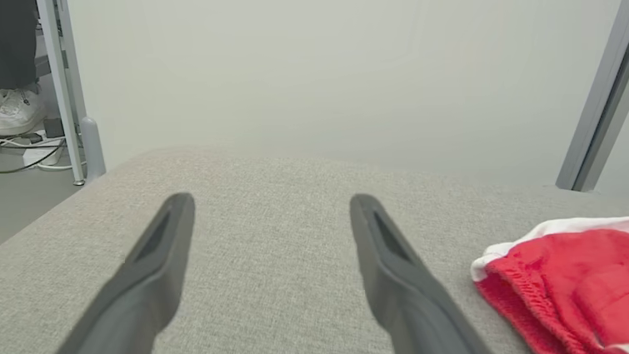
[request] Is it the spot at pixel (617,336) or the spot at pixel (232,27) that's farther from the camera? Answer in a sentence.
[reply] Comparing how far the spot at pixel (617,336) and the spot at pixel (232,27) are from the camera, the farther is the spot at pixel (232,27).
[request] how far away is the spot at pixel (451,37) from the spot at pixel (199,43)
Answer in a sentence.
[reply] Going straight from the spot at pixel (199,43) to the spot at pixel (451,37) covers 45.1 cm.
[request] In terms of distance to the camera, which is greater: the spot at pixel (451,37) or the spot at pixel (391,286)? Answer in a sentence.
[reply] Between the spot at pixel (451,37) and the spot at pixel (391,286), the greater distance from the camera belongs to the spot at pixel (451,37).
[request] Give the depth of the spot at pixel (199,43) relative to the camera. Answer in a sentence.
[reply] The camera sees the spot at pixel (199,43) at a depth of 76.7 cm.
[request] Tell me the distance from the viewpoint to the spot at pixel (425,102). Answer in a sentence.
[reply] The estimated depth of the spot at pixel (425,102) from the camera is 72.9 cm.
[request] From the camera, how far is the spot at pixel (628,90)? Answer in a sentence.
[reply] Along the camera's viewing axis, the spot at pixel (628,90) is 65.9 cm out.
